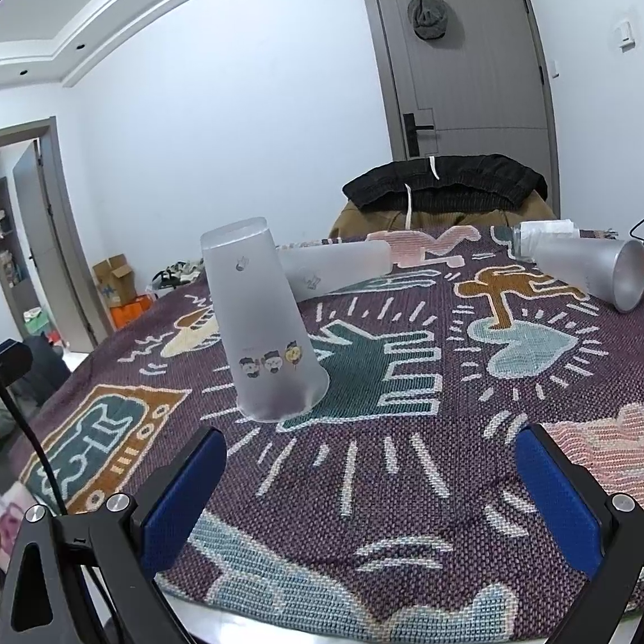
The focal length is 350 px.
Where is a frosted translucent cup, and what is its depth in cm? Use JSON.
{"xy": [315, 271], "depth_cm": 45.5}
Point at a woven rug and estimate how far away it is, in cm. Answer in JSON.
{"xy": [384, 517], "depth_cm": 17.9}
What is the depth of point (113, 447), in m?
0.253
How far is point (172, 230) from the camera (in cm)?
201.5
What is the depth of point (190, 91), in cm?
154.2
